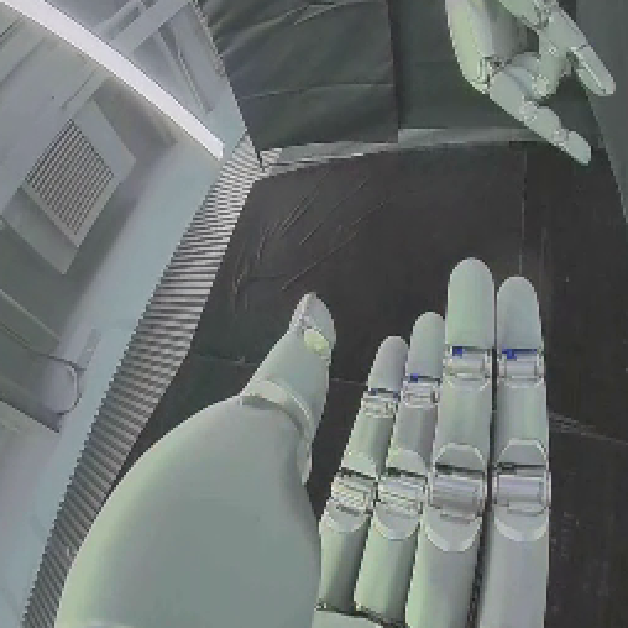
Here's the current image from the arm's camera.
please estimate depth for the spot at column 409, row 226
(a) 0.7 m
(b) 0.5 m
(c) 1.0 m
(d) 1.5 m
c
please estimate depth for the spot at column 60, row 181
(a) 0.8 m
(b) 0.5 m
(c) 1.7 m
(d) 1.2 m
c
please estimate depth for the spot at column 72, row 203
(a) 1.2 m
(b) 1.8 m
b
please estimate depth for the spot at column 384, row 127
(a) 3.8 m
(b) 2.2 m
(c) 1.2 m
c
